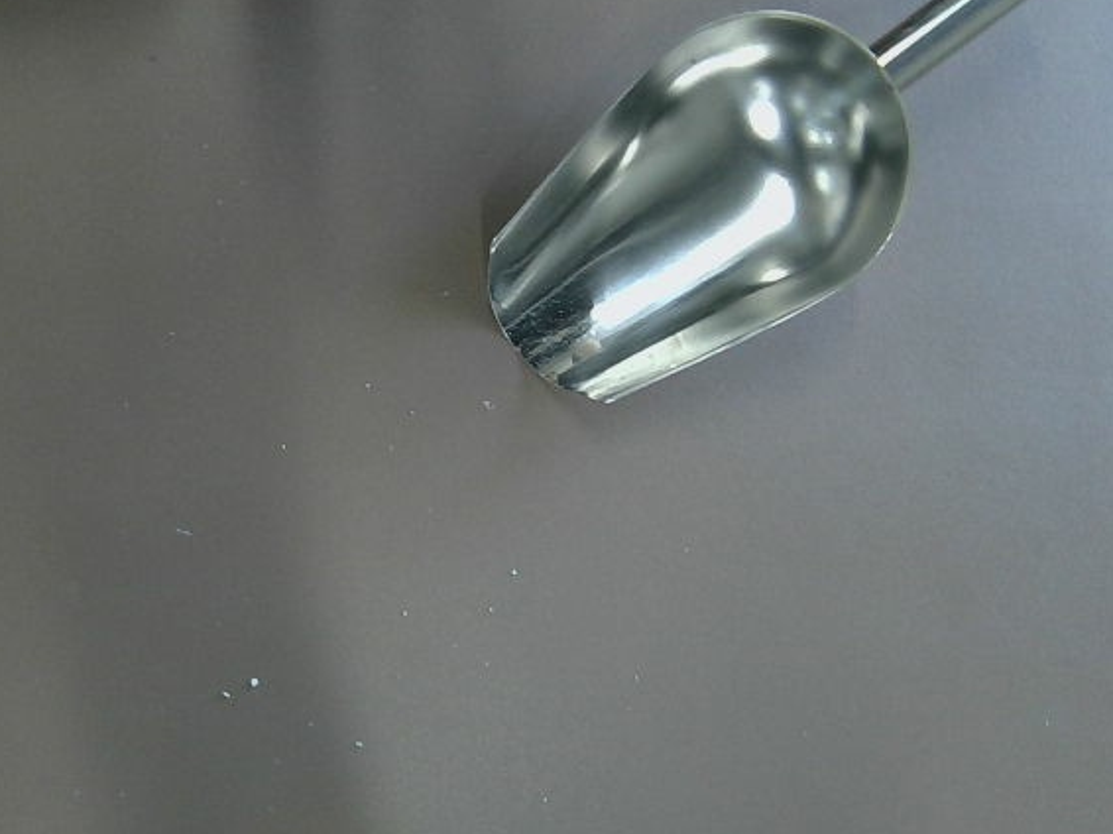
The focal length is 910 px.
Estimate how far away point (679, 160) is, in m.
0.31
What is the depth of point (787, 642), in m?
0.34
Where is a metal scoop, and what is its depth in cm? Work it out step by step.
Position in the image: (738, 187)
Edges: (707, 26), (897, 216)
Size in the image = √((897 − 707)² + (216 − 26)²) = 269 px
Physical size ≈ 9.1 cm
Depth = focal length × physical size ÷ size in the image = 910 × 9.1 ÷ 269 = 30.8 cm
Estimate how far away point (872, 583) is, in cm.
34.7
